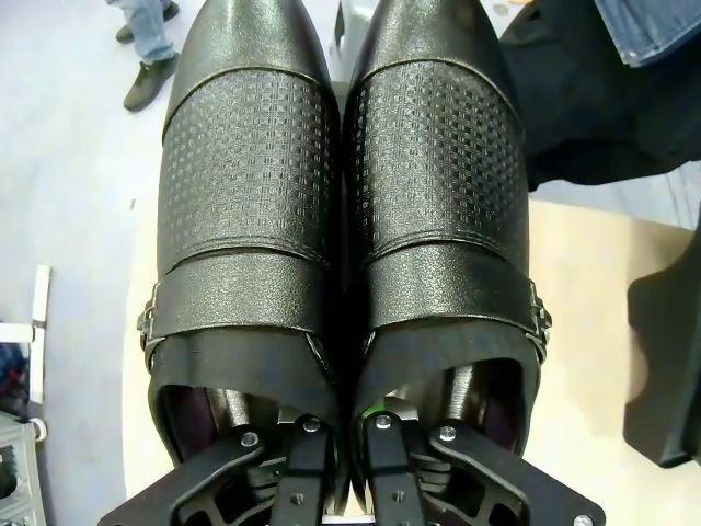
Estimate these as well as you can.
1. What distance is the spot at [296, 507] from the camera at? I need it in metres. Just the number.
0.076
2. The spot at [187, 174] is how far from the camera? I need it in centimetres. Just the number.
12.5
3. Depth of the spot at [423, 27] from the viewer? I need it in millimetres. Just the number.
133
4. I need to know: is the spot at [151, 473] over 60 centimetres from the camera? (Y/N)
N
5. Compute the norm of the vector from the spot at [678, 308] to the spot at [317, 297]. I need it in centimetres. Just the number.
34.0
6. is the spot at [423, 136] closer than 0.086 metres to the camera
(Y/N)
N
